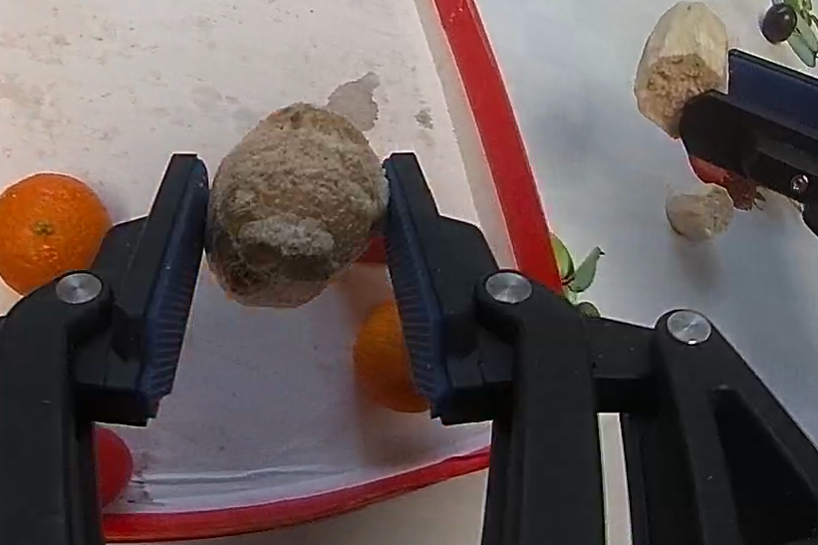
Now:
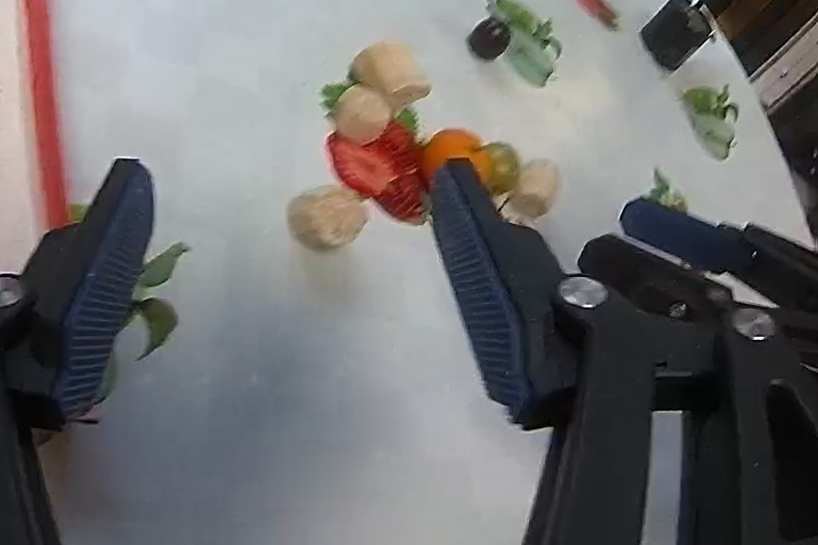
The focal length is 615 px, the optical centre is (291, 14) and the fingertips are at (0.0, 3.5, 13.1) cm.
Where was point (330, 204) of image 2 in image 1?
[706, 199]
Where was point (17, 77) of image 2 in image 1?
[445, 99]
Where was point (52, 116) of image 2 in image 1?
[516, 148]
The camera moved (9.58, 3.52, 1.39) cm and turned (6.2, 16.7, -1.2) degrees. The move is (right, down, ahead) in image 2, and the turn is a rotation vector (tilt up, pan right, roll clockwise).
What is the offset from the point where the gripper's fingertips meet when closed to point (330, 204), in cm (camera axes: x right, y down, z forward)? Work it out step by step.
In image 1: (706, 199)
Lens distortion: too large to triangulate
Estimated depth ≈ 22.4 cm
Right of the camera ≈ 1.5 cm
Down from the camera ≈ 7.2 cm
Offset = (right, down, depth) − fingertips = (1.5, 7.2, 22.4) − (0.0, 3.5, 13.1) = (1.5, 3.7, 9.3) cm
Between the fingers? no
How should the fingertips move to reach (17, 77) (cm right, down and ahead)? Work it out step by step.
In image 1: (445, 99)
Lens distortion: too large to triangulate
Estimated depth ≈ 22.1 cm
Right of the camera ≈ -10.6 cm
Down from the camera ≈ 2.4 cm
Offset = (right, down, depth) − fingertips = (-10.6, 2.4, 22.1) − (0.0, 3.5, 13.1) = (-10.6, -1.1, 9.0) cm
Between the fingers? no
